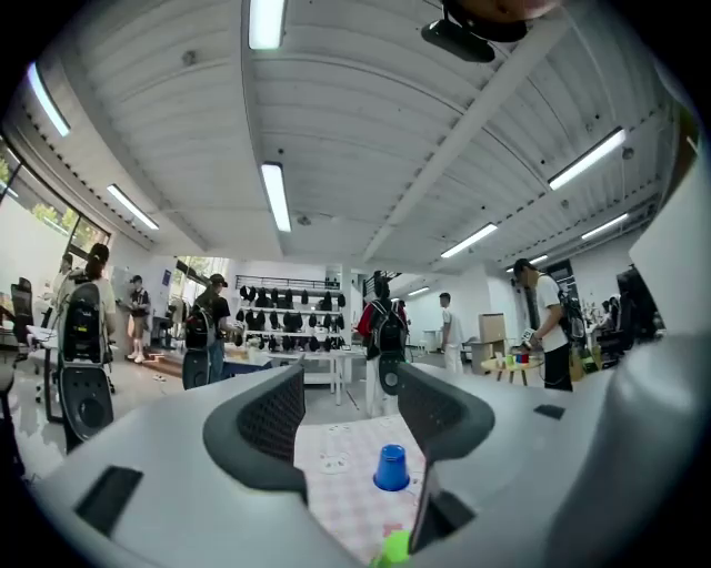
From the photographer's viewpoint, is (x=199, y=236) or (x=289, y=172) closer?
(x=289, y=172)

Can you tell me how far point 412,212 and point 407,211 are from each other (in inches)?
15.59

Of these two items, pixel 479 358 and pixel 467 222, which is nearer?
pixel 467 222

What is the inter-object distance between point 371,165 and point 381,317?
1.762 m

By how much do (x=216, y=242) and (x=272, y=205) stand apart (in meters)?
2.525

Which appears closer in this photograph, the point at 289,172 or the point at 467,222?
the point at 289,172

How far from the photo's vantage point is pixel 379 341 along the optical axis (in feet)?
5.688

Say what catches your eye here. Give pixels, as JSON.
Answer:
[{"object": "pink checked table", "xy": [332, 479]}, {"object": "green cup", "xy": [392, 550]}, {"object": "blue cup", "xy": [392, 467]}]

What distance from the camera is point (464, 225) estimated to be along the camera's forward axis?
2756 millimetres

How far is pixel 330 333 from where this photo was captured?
119.06 inches

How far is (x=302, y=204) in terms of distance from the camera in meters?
2.364

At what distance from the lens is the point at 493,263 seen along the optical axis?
4.114 metres

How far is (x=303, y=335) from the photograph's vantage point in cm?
283.7

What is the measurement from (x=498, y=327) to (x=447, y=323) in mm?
1793

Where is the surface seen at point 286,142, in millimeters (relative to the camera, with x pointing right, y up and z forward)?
(-702, 1483, 1376)

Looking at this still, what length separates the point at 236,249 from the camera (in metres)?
3.385

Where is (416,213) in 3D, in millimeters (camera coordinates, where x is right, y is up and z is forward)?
(1027, 1168, 2553)

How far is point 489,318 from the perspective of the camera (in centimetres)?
309.4
